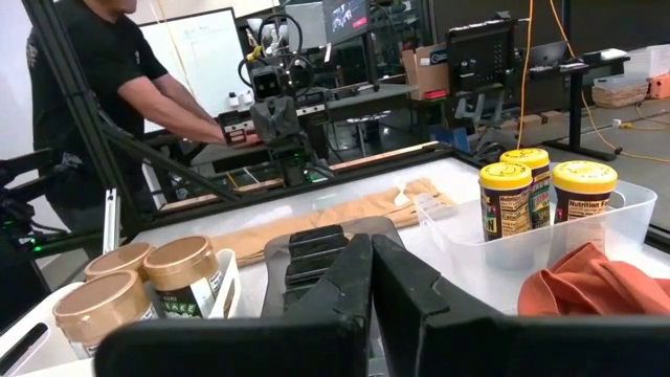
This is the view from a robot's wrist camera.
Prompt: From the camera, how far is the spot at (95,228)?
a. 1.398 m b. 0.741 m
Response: b

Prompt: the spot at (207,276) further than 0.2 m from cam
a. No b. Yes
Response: b

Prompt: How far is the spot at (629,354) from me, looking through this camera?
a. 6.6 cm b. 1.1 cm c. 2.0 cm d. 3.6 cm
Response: d

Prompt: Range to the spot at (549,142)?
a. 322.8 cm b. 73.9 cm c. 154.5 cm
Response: a

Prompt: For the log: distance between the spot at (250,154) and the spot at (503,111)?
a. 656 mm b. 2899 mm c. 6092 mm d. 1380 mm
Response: b

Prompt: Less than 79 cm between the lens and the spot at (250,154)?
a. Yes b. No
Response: b

